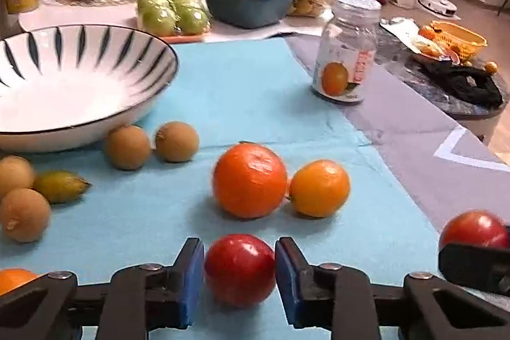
- With the camera held level facing north, which way from centre lies the striped bowl at (55, 87), west or east?
[A] west
[B] east
- [A] west
- If the striped bowl at (55, 87) were pushed a little toward the left edge of the frame, would it get farther from the centre?
[A] yes
[B] no
- [A] yes
